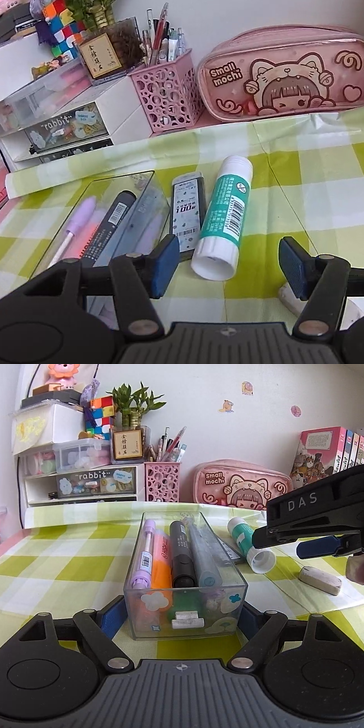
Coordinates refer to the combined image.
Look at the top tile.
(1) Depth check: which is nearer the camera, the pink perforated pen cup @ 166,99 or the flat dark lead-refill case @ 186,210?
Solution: The flat dark lead-refill case.
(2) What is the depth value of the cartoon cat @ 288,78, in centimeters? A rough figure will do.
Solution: About 30 cm.
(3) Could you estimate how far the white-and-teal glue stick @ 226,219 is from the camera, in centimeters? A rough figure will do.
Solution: About 19 cm.
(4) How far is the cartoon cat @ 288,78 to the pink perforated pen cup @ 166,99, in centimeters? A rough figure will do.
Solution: About 17 cm.
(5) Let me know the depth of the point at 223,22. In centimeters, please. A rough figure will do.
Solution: About 36 cm.
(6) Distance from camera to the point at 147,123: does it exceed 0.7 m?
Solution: No.
